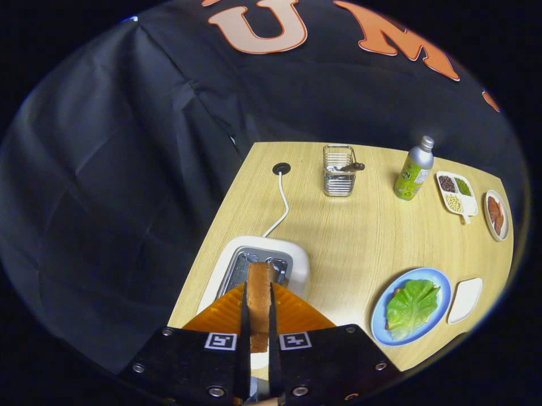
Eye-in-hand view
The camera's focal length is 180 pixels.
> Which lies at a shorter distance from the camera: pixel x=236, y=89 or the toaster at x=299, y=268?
the toaster at x=299, y=268
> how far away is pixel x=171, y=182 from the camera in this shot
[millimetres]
746 mm
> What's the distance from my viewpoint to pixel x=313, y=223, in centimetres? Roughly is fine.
43 cm
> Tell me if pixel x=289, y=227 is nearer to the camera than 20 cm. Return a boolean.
false
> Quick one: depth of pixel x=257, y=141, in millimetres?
917 mm
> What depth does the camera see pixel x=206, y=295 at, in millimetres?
198 mm
